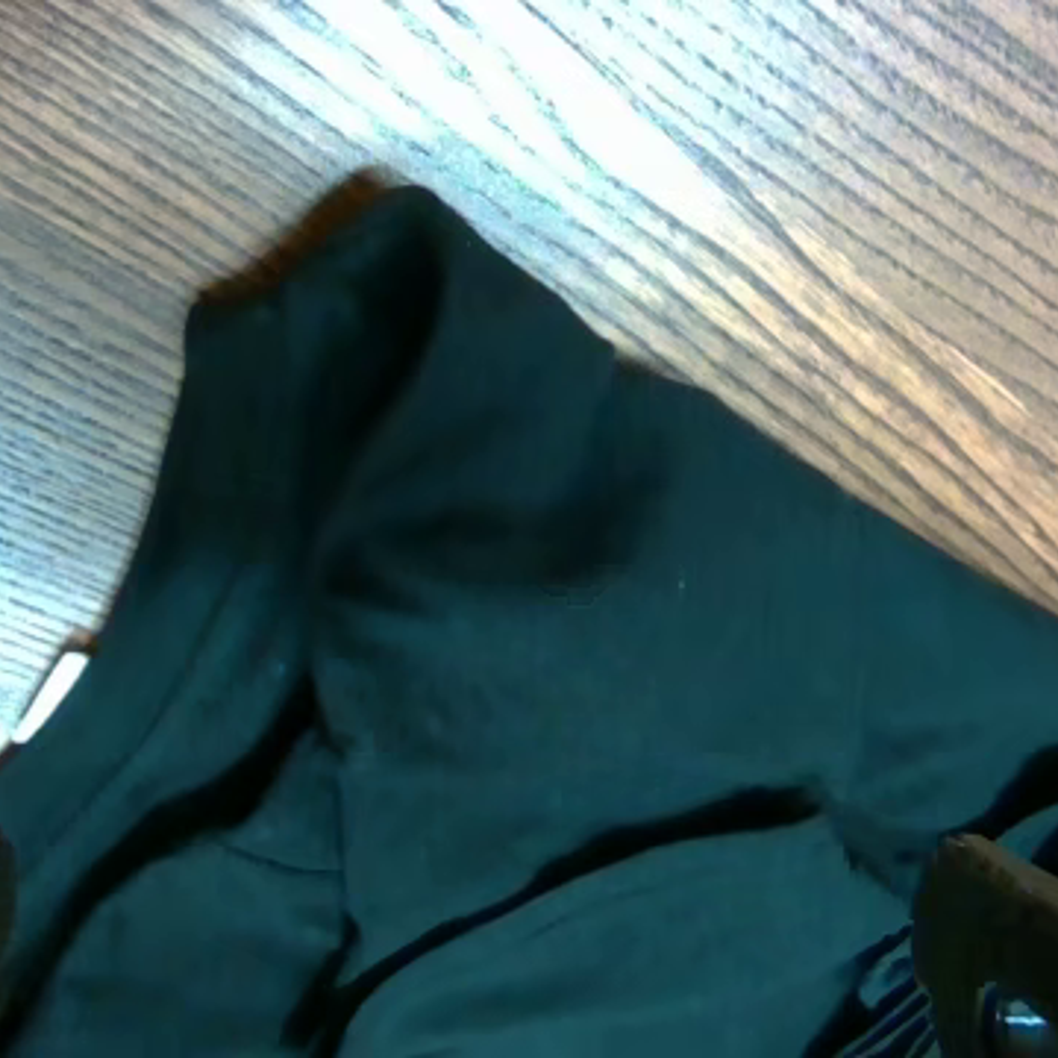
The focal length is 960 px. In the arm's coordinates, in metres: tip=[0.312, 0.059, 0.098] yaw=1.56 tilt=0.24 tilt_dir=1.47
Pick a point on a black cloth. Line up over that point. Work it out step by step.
Black cloth: at (509, 762)
Going straight down, the gripper lands at: (339, 456)
Error right in the picture ≈ 0.036 m
Error up in the picture ≈ -0.080 m
Picture right, in the arm's axes = (cos(yaw), sin(yaw)) = (cos(1.56), sin(1.56)) = (0.011, 1.000)
Picture up, in the arm's axes = (-sin(yaw), cos(yaw)) = (-1.000, 0.011)
Move = error right × picture right + error up × picture up = 0.036 × (0.011, 1.000) + (-0.080) × (-1.000, 0.011) = (0.080, 0.035) m
Goal = tip + move = (0.312, 0.059) + (0.080, 0.035) = (0.392, 0.094) m
Distance to move = √(0.080² + 0.035²) = 0.087 m
Lined up before the move (within 0.02 m)? 0.087 ≥ 0.02, so no
